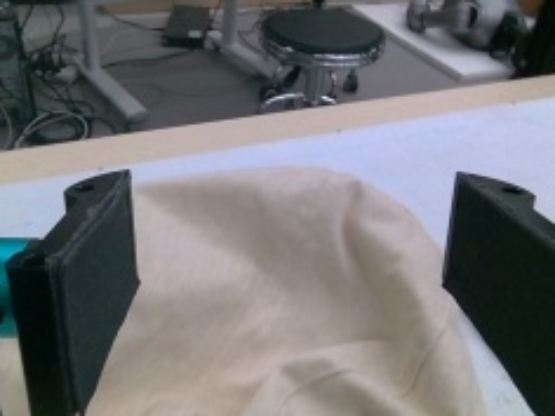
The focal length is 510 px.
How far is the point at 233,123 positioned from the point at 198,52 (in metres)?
1.869

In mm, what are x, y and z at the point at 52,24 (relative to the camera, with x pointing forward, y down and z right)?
(2286, -863, -1058)

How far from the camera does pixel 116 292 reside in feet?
0.297

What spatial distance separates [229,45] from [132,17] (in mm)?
647

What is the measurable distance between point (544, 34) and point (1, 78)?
5.112 ft

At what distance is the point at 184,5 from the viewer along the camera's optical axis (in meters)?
2.502

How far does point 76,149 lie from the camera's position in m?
0.399

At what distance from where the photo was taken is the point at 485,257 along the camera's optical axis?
0.094m

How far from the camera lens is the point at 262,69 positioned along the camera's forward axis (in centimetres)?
202.2

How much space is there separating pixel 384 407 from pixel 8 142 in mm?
1556

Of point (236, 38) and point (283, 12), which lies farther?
point (236, 38)

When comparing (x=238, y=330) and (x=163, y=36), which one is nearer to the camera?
(x=238, y=330)

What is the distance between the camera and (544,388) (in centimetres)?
8.0

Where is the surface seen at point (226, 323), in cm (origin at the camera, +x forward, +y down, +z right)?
(24.5, 5.5, -2.5)

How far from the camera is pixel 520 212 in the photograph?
0.284ft

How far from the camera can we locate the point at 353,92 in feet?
6.607

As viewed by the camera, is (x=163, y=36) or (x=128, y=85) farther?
(x=163, y=36)

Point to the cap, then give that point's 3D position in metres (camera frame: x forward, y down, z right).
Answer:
[273,243], at (0.268, 0.018, -0.003)
